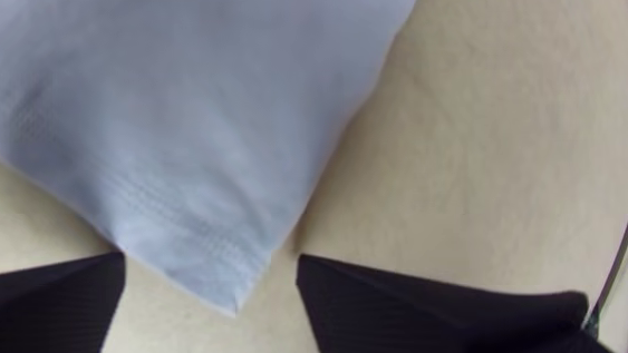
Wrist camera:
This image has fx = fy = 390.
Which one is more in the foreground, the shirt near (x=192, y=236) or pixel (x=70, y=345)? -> Pixel (x=70, y=345).
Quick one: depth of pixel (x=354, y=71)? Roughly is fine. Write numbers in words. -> One hundred thirty-one millimetres.
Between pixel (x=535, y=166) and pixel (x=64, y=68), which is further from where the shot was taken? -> Pixel (x=535, y=166).
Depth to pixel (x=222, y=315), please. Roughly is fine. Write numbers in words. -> One hundred twenty millimetres.
